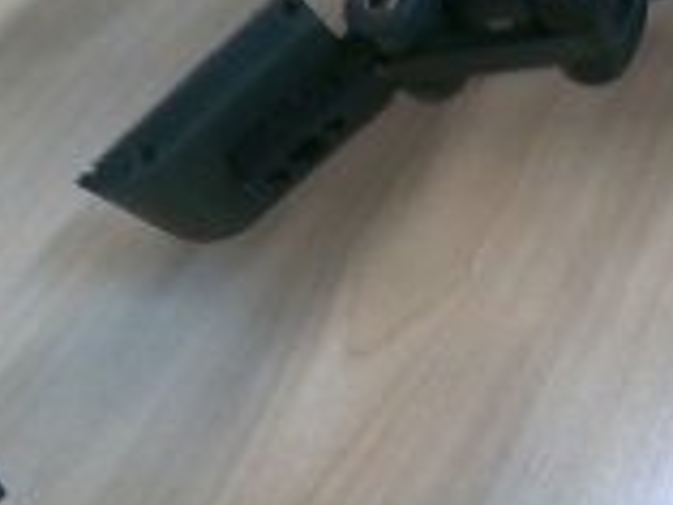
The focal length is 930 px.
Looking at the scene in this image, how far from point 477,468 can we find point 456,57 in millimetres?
88

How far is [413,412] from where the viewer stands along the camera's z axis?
0.605ft

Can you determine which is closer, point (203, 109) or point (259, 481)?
point (203, 109)

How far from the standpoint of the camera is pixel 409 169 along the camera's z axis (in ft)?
0.729

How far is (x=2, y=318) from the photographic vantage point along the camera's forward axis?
0.622ft

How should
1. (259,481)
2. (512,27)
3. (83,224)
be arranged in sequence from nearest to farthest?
1. (512,27)
2. (259,481)
3. (83,224)

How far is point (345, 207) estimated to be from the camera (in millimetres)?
214

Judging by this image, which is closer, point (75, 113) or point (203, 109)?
point (203, 109)

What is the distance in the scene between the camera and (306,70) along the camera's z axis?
12.5cm

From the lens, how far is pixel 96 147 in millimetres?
218

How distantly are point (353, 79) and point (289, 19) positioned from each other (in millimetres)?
12

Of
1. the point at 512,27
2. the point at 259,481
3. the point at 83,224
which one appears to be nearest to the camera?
the point at 512,27

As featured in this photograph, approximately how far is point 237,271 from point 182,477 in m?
0.048

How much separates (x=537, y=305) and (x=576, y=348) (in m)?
0.013

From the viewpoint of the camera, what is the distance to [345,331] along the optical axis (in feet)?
0.637

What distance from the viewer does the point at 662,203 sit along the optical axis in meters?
0.222

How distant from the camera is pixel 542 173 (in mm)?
225

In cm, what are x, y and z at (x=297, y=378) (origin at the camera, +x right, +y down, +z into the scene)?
(-0.8, 2.6, 18.7)

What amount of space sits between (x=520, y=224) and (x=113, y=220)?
0.092 m

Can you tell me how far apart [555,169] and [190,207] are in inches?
4.76

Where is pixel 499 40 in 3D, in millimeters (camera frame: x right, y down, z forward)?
(21, -28, 123)

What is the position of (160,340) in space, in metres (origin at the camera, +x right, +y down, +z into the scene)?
(-0.036, 0.018, 0.189)
